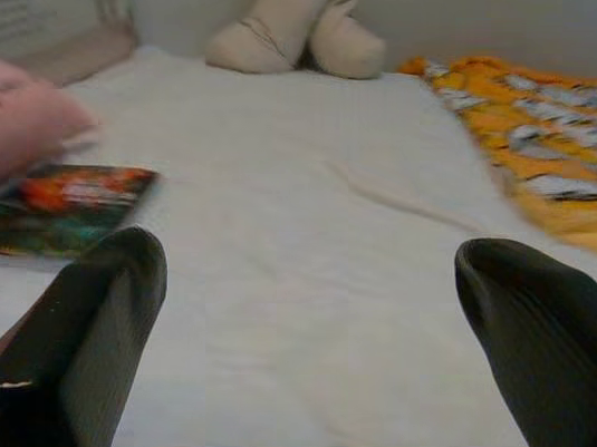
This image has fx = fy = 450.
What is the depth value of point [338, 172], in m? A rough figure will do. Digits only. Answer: 0.64
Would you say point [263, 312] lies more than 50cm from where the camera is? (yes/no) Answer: no
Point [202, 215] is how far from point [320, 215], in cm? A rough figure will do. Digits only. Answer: 13
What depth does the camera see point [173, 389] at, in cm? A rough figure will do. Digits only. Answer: 31
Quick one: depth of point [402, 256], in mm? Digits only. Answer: 469
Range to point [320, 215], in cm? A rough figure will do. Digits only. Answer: 52
